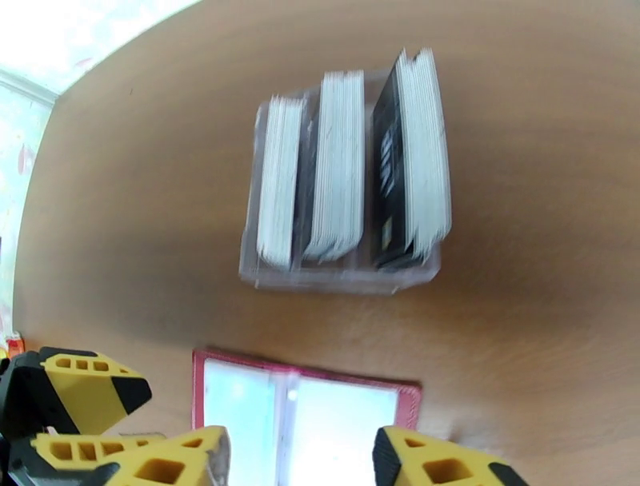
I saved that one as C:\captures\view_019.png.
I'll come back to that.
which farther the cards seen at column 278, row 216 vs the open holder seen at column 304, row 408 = the open holder
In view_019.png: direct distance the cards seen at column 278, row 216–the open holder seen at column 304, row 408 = 0.12m
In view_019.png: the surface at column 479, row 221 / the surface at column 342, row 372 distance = 0.12m
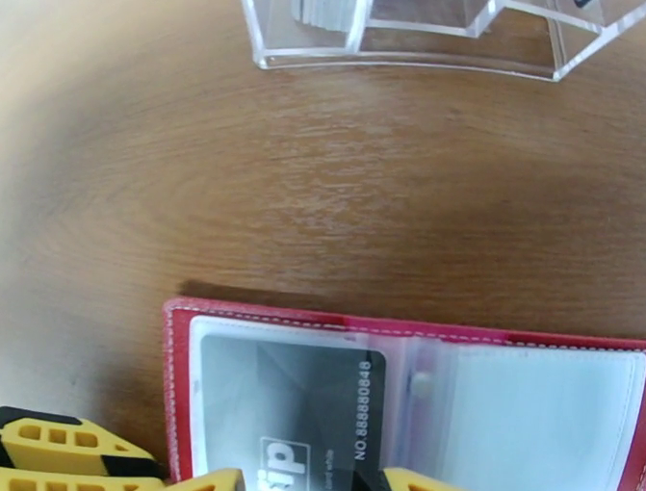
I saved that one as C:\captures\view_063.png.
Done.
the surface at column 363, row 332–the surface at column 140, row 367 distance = 0.09m
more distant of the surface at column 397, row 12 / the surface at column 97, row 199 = the surface at column 97, row 199
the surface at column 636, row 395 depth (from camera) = 0.08m
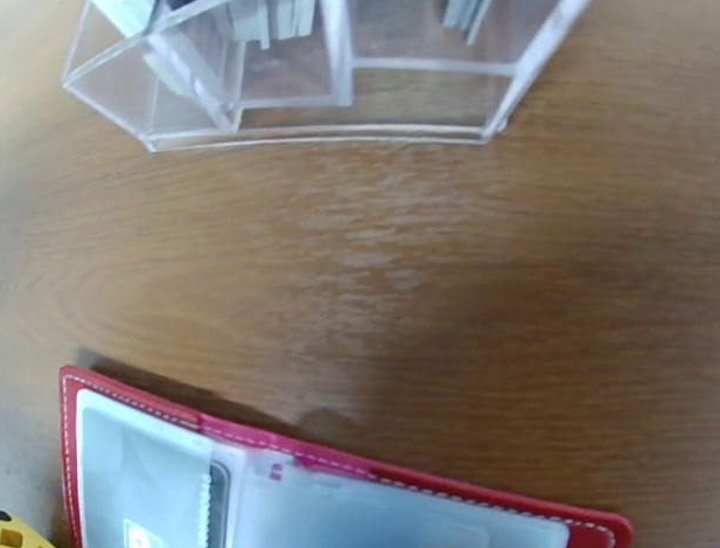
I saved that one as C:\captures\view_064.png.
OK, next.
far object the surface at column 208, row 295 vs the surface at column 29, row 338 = the surface at column 29, row 338
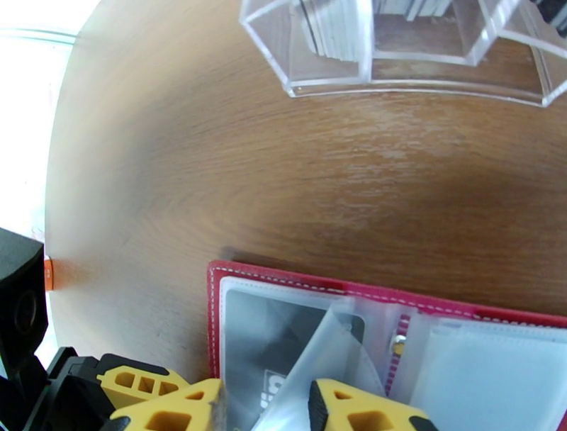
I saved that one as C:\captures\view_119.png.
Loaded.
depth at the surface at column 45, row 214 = 0.40m
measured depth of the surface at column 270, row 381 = 0.11m
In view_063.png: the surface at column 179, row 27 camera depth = 0.14m
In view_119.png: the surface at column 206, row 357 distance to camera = 0.14m
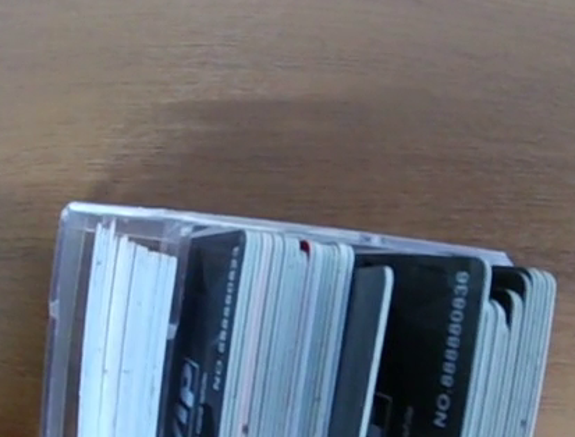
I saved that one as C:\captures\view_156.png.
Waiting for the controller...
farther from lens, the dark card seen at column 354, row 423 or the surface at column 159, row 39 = the surface at column 159, row 39
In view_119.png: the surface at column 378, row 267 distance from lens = 0.09m
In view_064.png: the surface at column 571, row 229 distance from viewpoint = 0.09m
